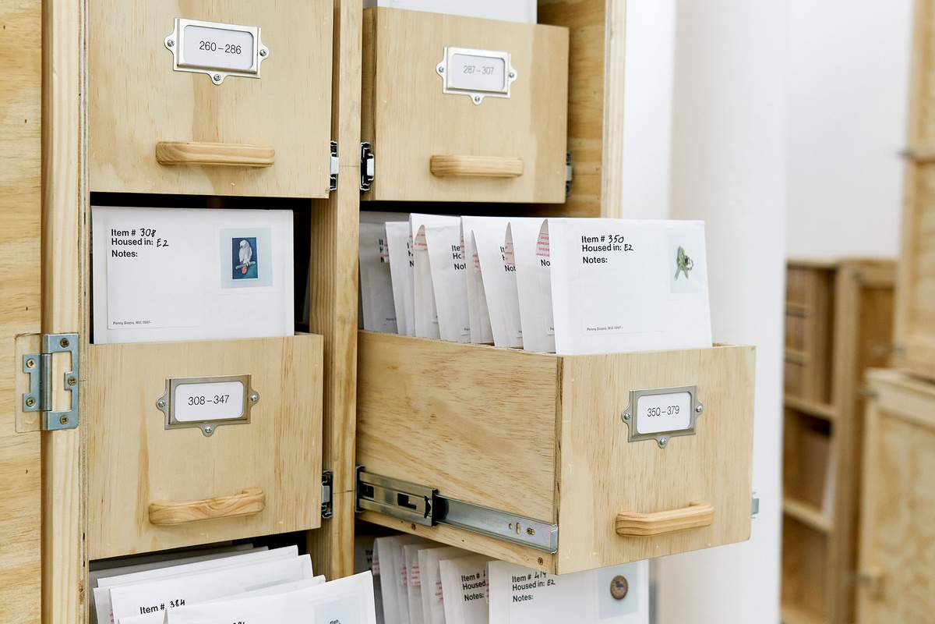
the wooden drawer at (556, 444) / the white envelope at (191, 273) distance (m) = 0.39
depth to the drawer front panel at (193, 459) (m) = 1.35
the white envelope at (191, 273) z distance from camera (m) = 1.37
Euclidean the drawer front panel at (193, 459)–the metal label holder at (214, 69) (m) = 0.36
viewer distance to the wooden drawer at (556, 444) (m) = 1.24
